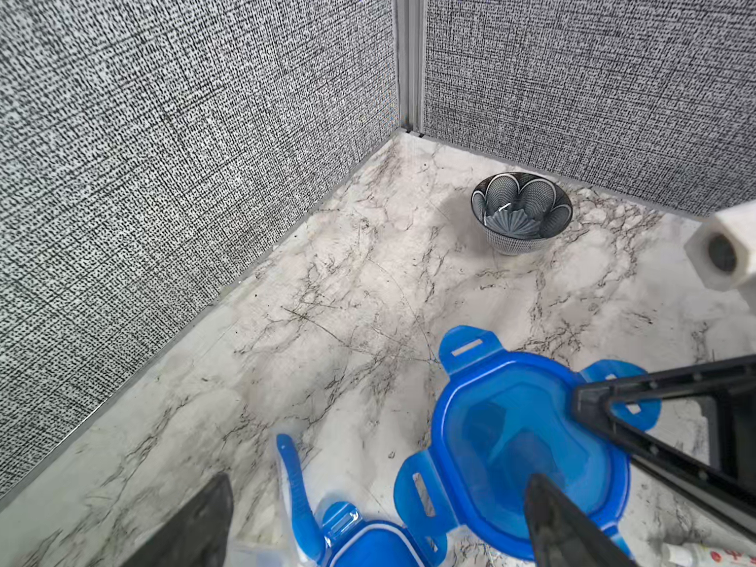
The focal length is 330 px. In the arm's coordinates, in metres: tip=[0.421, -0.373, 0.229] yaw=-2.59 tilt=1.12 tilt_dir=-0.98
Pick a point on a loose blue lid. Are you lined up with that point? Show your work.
Loose blue lid: pixel (373, 559)
Going straight down, the gripper lands at: (390, 541)
Gap right in the image ≈ -0.013 m
Gap up in the image ≈ -0.010 m
Image right, in the arm's axes = (cos(yaw), sin(yaw)) = (cos(-2.59), sin(-2.59)) = (-0.852, -0.524)
Image up, in the arm's axes = (-sin(yaw), cos(yaw)) = (0.524, -0.852)
Move = gap right × image right + gap up × image up = -0.013 × (-0.852, -0.524) + (-0.010) × (0.524, -0.852) = (0.006, 0.015) m
New position = tip + move = (0.421, -0.373) + (0.006, 0.015) = (0.427, -0.358) m
Distance to move = √(0.006² + 0.015²) = 0.016 m
Lined up (within 0.02 m)? 0.016 < 0.02, so yes
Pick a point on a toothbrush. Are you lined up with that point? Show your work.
Toothbrush: pixel (296, 492)
Going straight down, the gripper lands at: (390, 541)
Gap right in the image ≈ -0.079 m
Gap up in the image ≈ 0.032 m
Image right, in the arm's axes = (cos(yaw), sin(yaw)) = (cos(-2.59), sin(-2.59)) = (-0.852, -0.524)
Image up, in the arm's axes = (-sin(yaw), cos(yaw)) = (0.524, -0.852)
Move = gap right × image right + gap up × image up = -0.079 × (-0.852, -0.524) + 0.032 × (0.524, -0.852) = (0.084, 0.014) m
New position = tip + move = (0.421, -0.373) + (0.084, 0.014) = (0.505, -0.359) m
Distance to move = √(0.084² + 0.014²) = 0.085 m
Lined up (within 0.02 m)? 0.085 ≥ 0.02, so no
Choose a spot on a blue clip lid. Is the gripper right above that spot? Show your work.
Blue clip lid: pixel (527, 451)
Going straight down, the gripper lands at: (390, 541)
Gap right in the image ≈ 0.068 m
Gap up in the image ≈ 0.024 m
Image right, in the arm's axes = (cos(yaw), sin(yaw)) = (cos(-2.59), sin(-2.59)) = (-0.852, -0.524)
Image up, in the arm's axes = (-sin(yaw), cos(yaw)) = (0.524, -0.852)
Move = gap right × image right + gap up × image up = 0.068 × (-0.852, -0.524) + 0.024 × (0.524, -0.852) = (-0.045, -0.056) m
New position = tip + move = (0.421, -0.373) + (-0.045, -0.056) = (0.376, -0.429) m
Distance to move = √((-0.045)² + (-0.056)²) = 0.072 m
Lined up (within 0.02 m)? 0.072 ≥ 0.02, so no
